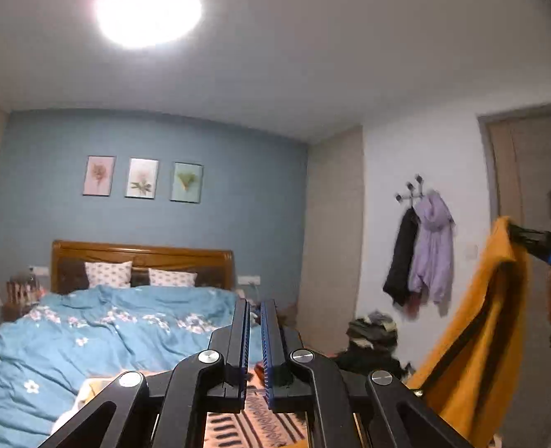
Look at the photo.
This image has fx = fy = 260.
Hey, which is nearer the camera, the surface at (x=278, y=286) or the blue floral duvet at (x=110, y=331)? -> The blue floral duvet at (x=110, y=331).
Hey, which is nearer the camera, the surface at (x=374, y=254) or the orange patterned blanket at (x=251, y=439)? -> The orange patterned blanket at (x=251, y=439).
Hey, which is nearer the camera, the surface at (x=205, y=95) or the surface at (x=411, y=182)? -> The surface at (x=411, y=182).
